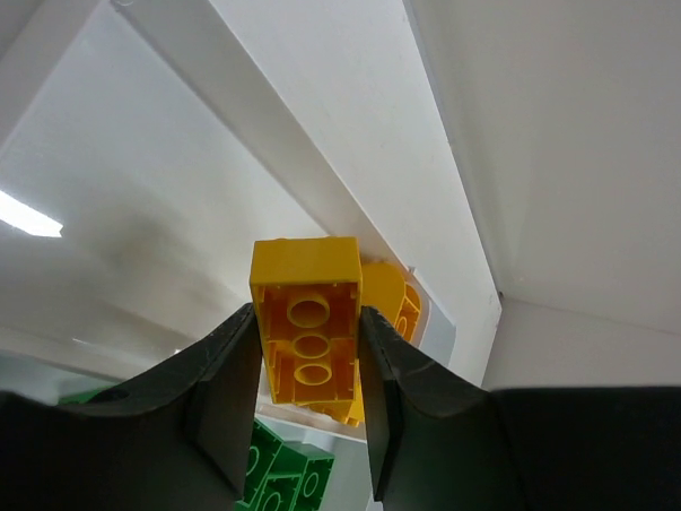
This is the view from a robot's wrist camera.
1. How far into the scene is pixel (376, 357), counting from the camera? Tell me briefly.
Approximately 0.097 meters.
2. Could you estimate how far pixel (173, 115) is from the camera? Answer in a sentence.
It's roughly 0.155 meters from the lens.
3. which is nearer, pixel (639, 58) or pixel (479, 421)
Tell me briefly.
Going with pixel (479, 421).
4. Pixel (332, 252) — depth? Answer in a sentence.
The depth is 0.129 meters.
5. How far away does pixel (513, 247) sit from the point where this was shot? Answer in a sentence.
That's 0.607 meters.
6. Depth of pixel (476, 379) from the viewer? Answer in a sentence.
It's 0.676 meters away.
7. In the actual world, pixel (476, 379) is how far from pixel (332, 252)? Tell me briefly.
Looks like 0.617 meters.
